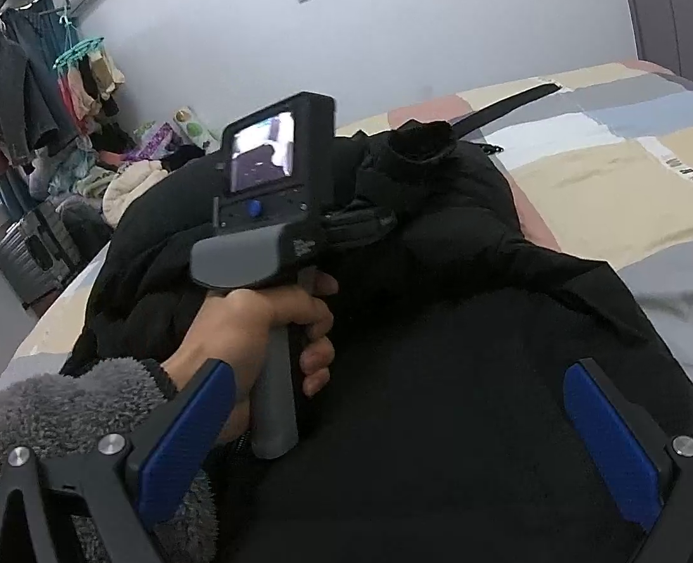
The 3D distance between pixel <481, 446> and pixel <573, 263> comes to 135 mm.
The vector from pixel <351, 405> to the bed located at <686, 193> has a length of 399 mm.
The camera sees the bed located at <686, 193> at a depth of 289 mm.
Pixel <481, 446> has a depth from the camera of 173 mm.
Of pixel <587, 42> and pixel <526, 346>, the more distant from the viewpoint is pixel <587, 42>.
